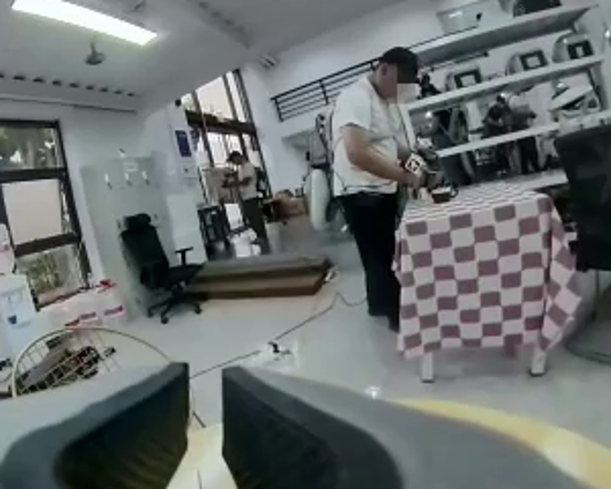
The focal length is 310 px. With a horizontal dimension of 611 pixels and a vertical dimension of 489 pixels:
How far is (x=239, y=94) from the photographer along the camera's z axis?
6007 millimetres

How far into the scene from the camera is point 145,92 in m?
3.695

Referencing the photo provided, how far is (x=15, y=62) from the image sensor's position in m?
1.782

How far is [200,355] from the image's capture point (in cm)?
212.9

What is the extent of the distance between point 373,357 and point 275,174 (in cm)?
515.7

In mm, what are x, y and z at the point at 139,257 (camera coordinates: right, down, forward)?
(-1734, 169, 2945)

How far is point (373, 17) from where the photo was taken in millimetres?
6258

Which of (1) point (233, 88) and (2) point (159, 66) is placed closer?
(2) point (159, 66)

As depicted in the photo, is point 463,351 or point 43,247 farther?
point 43,247

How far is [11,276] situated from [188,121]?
3944 millimetres

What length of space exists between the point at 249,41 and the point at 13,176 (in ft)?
10.742

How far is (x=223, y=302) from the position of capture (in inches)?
127.26

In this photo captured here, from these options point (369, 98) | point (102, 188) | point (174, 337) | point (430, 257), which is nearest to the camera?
point (430, 257)

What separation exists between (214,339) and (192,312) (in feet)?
2.673

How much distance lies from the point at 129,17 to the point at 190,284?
9.905 ft

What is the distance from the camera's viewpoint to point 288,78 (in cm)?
633.6

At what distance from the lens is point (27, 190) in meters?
2.549

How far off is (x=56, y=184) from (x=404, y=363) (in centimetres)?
398.6

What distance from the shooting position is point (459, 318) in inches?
54.42

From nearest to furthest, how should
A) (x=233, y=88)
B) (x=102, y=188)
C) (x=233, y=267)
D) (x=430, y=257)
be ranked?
(x=430, y=257) < (x=102, y=188) < (x=233, y=267) < (x=233, y=88)

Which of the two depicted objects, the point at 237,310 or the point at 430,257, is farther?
the point at 237,310

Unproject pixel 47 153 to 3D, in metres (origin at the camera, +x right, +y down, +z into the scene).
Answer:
(-3.082, -1.112, 2.770)

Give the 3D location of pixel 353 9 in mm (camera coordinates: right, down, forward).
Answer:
(687, -2503, 2959)
